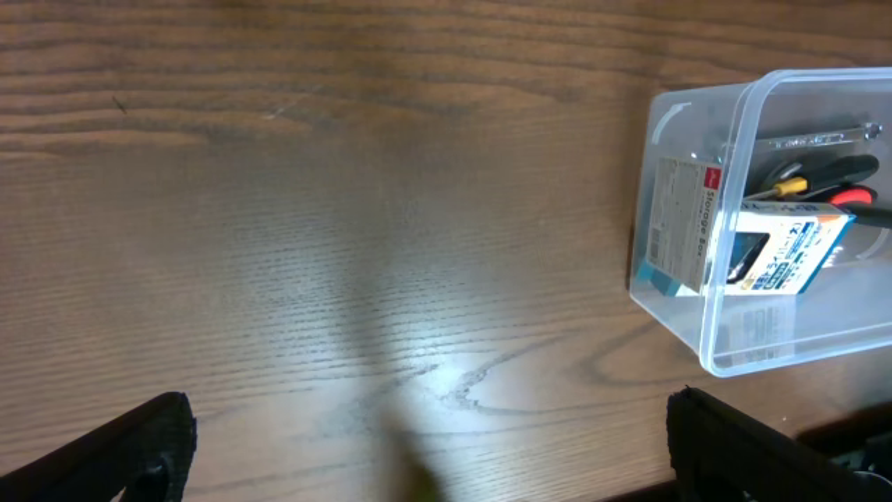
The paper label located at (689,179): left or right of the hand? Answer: right
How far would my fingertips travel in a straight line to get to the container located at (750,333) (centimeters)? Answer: 32.6 cm
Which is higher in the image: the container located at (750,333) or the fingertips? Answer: the container located at (750,333)
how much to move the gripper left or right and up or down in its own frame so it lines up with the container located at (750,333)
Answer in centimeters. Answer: right: 22.3 cm, down: 12.8 cm
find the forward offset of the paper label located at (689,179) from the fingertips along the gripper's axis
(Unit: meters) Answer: 0.206 m
